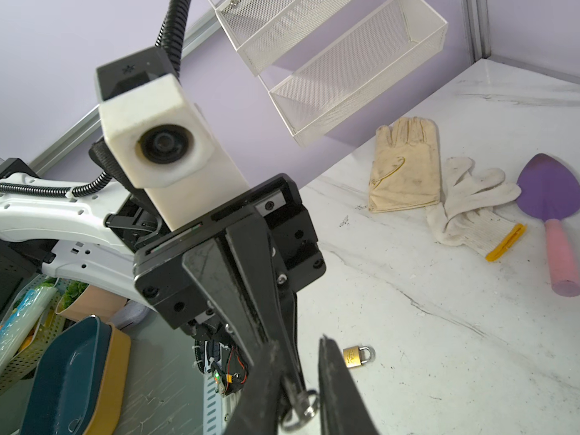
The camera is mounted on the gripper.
Q: Viewed from the camera, which direction does the brass padlock move if it trades places with the yellow strip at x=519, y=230: left or right?
A: right
Q: Would the yellow strip be cut away before the middle if you cropped the photo bit by bit from its right side?
A: yes
Q: Suppose the image were accidentally flipped horizontally. Would the fabric glove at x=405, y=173 then show up to the right or left of the plastic garden trowel?
A: right
Q: If crop_x is updated from the brass padlock's center x to the plastic garden trowel's center x, does the crop move toward the right or left?
A: right
Q: Pulled directly away from the camera, would the yellow strip lead the way ahead of the fabric glove?
A: no
Q: First claim: the fabric glove is nearer the camera than the yellow strip. Second claim: the yellow strip is nearer the camera than the fabric glove. Which is false, the first claim or the second claim?
A: the first claim
